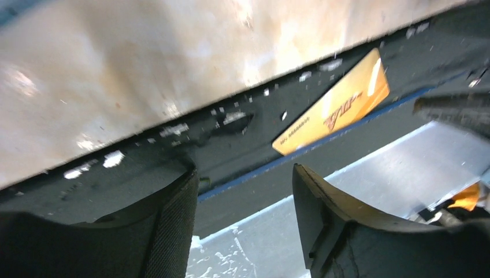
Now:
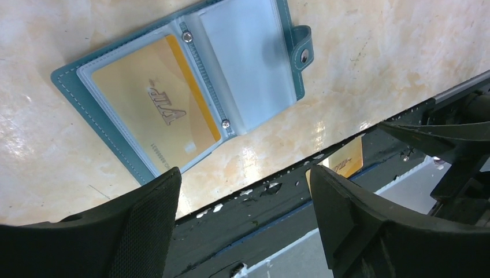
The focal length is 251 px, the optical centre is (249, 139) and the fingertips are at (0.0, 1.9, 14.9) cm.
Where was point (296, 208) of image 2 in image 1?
[279, 158]
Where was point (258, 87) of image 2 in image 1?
out of view
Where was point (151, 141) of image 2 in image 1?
out of view
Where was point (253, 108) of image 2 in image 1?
out of view
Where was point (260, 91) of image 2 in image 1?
out of view
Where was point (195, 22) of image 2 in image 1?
out of view
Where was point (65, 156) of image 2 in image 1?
out of view
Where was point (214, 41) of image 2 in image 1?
out of view
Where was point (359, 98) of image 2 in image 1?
out of view
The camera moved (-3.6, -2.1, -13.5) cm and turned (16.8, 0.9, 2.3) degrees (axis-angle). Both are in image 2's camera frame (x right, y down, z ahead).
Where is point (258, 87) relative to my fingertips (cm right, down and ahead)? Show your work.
Match in image 1: out of view, so can't triangulate
Estimated depth ≈ 19.2 cm
Right of the camera = (x - centre x) × depth / focal length = (258 - 249) × 19.2 / 251 = 0.7 cm
Down from the camera = (y - centre y) × depth / focal length = (87 - 139) × 19.2 / 251 = -4.0 cm
From the fingertips = (right, down, depth) - fingertips = (0.7, -4.0, 19.2) - (0.0, 1.9, 14.9) = (0.7, -5.9, 4.3) cm
Would the fingertips close on that exact spot? no
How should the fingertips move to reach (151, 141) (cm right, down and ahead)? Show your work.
Match in image 1: out of view, so can't triangulate
Estimated depth ≈ 16.8 cm
Right of the camera = (x - centre x) × depth / focal length = (151 - 249) × 16.8 / 251 = -6.6 cm
Down from the camera = (y - centre y) × depth / focal length = (141 - 139) × 16.8 / 251 = 0.1 cm
From the fingertips = (right, down, depth) - fingertips = (-6.6, 0.1, 16.8) - (0.0, 1.9, 14.9) = (-6.6, -1.8, 1.9) cm
Would the fingertips close on that exact spot? no
